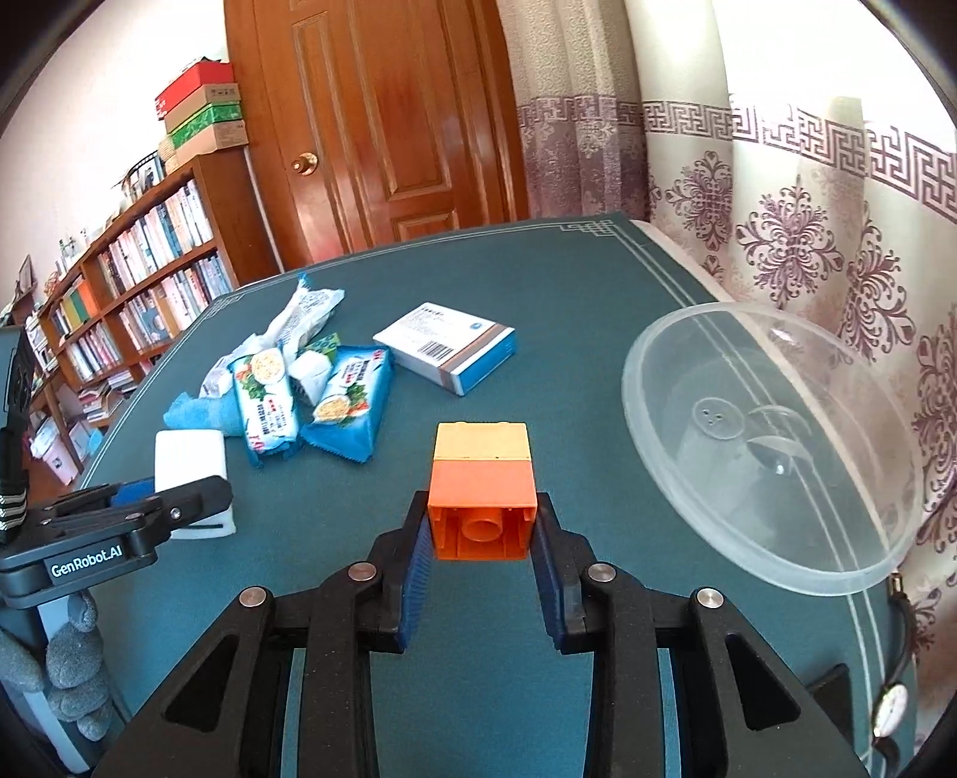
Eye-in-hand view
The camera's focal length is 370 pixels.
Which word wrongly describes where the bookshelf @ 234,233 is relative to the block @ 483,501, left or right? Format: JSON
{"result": "right"}

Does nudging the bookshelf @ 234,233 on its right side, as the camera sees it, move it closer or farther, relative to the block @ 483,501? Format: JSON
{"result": "farther"}

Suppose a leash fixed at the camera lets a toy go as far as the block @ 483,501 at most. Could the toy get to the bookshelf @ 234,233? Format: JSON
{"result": "no"}

